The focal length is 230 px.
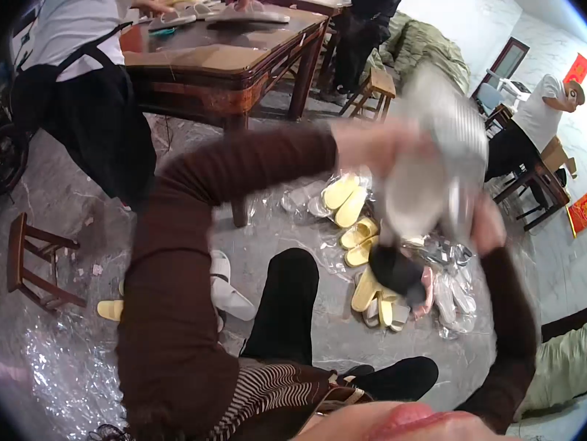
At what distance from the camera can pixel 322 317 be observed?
3.120ft

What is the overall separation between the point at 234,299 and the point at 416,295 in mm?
676

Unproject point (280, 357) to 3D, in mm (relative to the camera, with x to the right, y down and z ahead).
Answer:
(-31, 306, 438)

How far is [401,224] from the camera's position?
9.65 inches

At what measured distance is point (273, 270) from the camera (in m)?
0.584

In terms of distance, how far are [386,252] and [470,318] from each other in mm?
1149

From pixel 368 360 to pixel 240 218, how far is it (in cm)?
92.5

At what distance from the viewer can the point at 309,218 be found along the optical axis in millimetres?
1145

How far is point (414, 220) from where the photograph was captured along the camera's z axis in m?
0.247

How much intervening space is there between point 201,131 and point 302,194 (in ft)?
3.321

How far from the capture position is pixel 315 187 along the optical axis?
1182mm

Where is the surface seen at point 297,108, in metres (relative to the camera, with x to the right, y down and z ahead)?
(0.025, -0.805, 1.490)

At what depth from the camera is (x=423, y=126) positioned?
9.47 inches

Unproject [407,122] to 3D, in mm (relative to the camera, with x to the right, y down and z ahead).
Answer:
(142, -123, 238)

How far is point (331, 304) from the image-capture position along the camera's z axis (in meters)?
0.999

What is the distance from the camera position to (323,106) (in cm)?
177.6
